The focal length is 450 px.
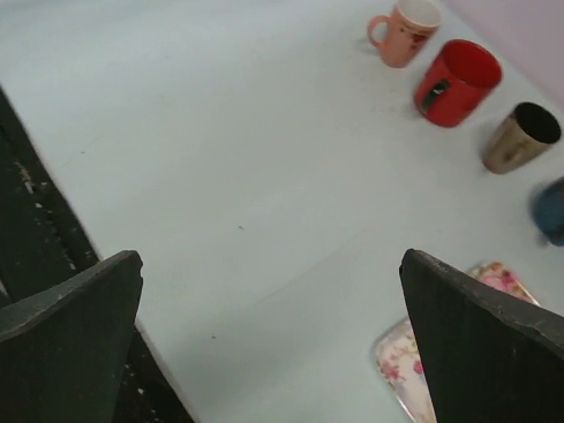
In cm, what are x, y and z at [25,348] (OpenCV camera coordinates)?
(-4.6, 2.5, 7.9)

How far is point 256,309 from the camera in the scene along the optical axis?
0.449 meters

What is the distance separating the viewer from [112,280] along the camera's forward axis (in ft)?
0.398

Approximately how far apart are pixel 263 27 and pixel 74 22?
259 mm

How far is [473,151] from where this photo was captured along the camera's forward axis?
2.047ft

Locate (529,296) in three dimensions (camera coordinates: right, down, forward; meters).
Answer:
(0.286, 0.099, 0.521)

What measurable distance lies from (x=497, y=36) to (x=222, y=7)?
45.3cm

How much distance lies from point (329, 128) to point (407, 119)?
0.398ft

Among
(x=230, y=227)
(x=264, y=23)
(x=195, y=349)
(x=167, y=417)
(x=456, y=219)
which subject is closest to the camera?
(x=167, y=417)

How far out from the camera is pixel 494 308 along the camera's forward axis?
0.095m

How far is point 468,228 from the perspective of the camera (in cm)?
55.6

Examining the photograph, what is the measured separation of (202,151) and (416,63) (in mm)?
374

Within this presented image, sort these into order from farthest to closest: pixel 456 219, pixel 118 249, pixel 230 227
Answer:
pixel 456 219 → pixel 230 227 → pixel 118 249

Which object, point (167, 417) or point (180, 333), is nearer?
point (167, 417)

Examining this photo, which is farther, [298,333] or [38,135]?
[38,135]

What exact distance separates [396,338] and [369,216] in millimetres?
143

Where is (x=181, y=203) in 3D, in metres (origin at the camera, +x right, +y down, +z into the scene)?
(-0.109, -0.009, 0.489)

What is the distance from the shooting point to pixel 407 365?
451 millimetres

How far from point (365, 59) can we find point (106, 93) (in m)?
0.370

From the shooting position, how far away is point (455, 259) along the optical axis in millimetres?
529

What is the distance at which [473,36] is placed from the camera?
759 millimetres

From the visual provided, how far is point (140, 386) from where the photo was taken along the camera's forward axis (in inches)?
15.46

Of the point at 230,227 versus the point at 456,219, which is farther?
the point at 456,219
